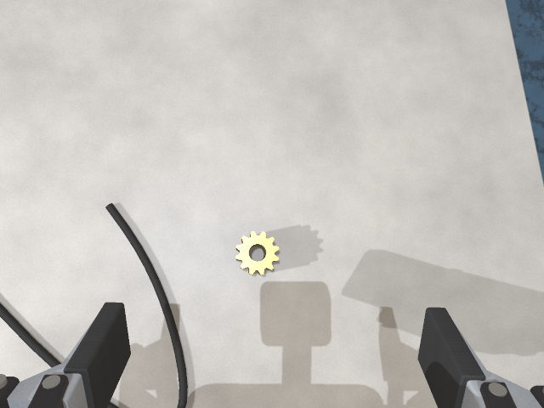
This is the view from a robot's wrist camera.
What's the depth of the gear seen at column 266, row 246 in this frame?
24.0 cm
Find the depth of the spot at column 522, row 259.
27.3 cm
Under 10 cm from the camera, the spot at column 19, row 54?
No
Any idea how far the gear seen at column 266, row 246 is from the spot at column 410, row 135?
12.0 cm
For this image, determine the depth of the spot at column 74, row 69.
27.0 cm
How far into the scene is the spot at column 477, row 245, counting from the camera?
27.3 cm
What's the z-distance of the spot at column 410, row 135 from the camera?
28.0 cm
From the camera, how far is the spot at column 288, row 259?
26.2 cm
